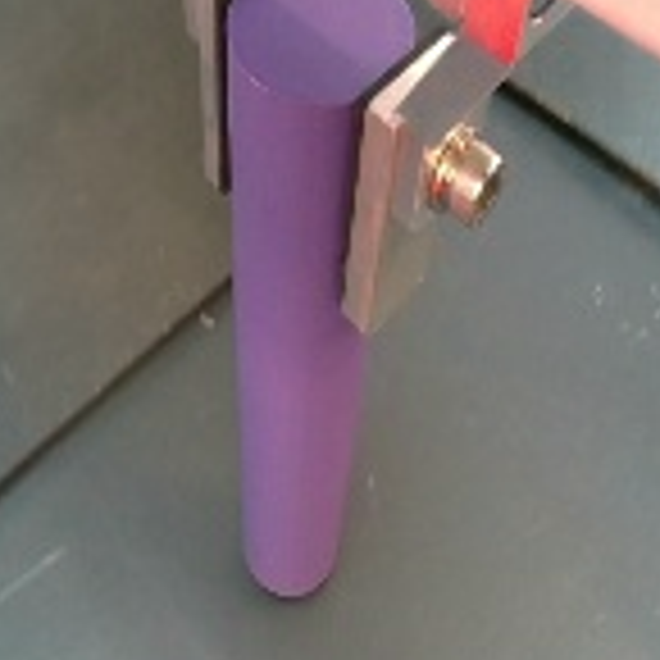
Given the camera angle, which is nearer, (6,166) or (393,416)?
(6,166)

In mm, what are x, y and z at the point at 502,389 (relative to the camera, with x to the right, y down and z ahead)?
(67, 18, 286)

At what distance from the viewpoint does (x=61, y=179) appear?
0.841 feet

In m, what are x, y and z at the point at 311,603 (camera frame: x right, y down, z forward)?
(-0.006, 0.069, 0.239)

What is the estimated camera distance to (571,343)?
29.9cm

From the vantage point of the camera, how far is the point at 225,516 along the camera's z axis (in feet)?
0.83

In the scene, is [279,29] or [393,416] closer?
[279,29]

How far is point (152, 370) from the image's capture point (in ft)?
0.93

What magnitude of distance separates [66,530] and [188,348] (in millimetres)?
74

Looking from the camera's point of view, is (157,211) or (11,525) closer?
(11,525)

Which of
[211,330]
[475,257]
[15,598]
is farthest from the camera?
[475,257]

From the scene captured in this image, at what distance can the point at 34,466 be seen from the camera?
0.26 meters

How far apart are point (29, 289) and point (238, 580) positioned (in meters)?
0.11

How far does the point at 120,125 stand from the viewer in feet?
0.88

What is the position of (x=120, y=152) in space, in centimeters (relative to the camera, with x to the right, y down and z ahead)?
(-8.1, -5.1, 27.0)

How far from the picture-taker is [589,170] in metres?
0.35

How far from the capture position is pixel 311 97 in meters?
0.12

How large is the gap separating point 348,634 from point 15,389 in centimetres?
13.4

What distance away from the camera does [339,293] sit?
159mm

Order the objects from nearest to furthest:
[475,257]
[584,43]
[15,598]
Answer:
[15,598]
[475,257]
[584,43]

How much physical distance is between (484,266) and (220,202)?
11.6 cm

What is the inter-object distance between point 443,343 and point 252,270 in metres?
0.15
